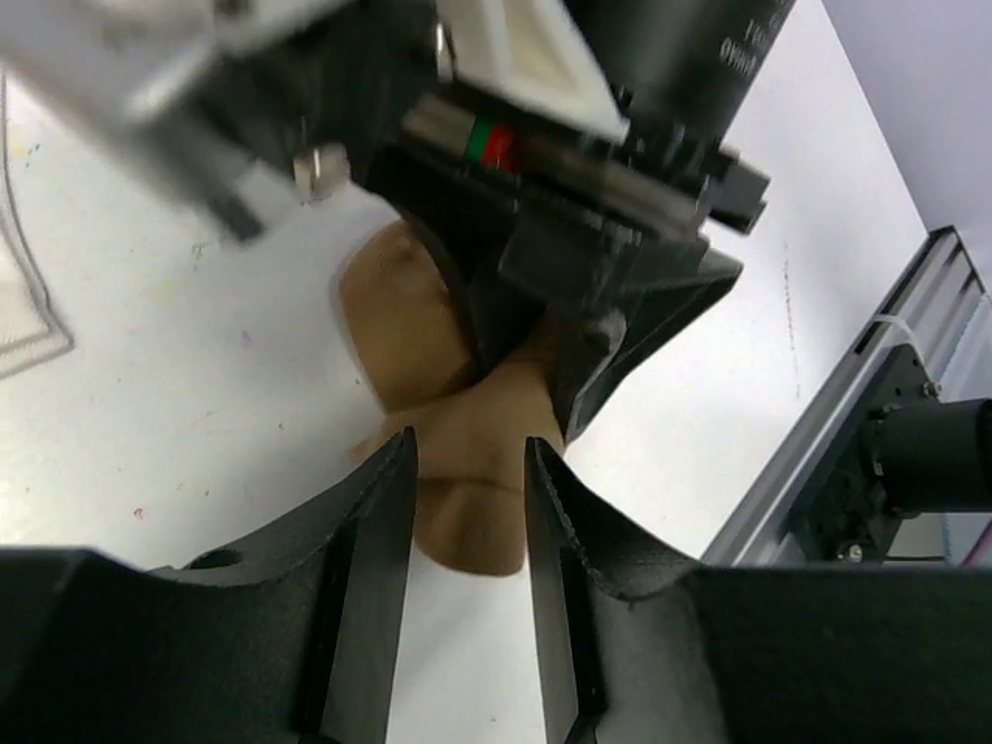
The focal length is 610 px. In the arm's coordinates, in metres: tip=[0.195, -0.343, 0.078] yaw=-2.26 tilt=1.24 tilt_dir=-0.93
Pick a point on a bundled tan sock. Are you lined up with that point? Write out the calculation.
Bundled tan sock: at (473, 427)
Going straight down, the gripper lands at: (365, 473)
Offset right in the picture: about 0.016 m
Offset up in the picture: about 0.011 m
Picture right, in the arm's axes = (cos(yaw), sin(yaw)) = (cos(-2.26), sin(-2.26)) = (-0.636, -0.772)
Picture up, in the arm's axes = (-sin(yaw), cos(yaw)) = (0.772, -0.636)
Move = offset right * picture right + offset up * picture up = 0.016 * (-0.636, -0.772) + 0.011 * (0.772, -0.636) = (-0.002, -0.019) m
New position = tip + move = (0.195, -0.343) + (-0.002, -0.019) = (0.193, -0.362) m
Length of the move = sqrt((-0.002)^2 + (-0.019)^2) = 0.019 m
Lined up (within 0.02 m)? 0.019 < 0.02, so yes
